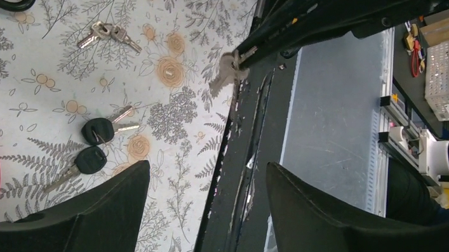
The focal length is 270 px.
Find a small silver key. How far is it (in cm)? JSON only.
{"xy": [119, 33], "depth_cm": 31.0}
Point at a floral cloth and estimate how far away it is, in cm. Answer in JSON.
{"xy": [37, 85], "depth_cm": 25.9}
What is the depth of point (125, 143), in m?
0.307
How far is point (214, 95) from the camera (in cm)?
39.4
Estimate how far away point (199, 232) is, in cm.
36.2
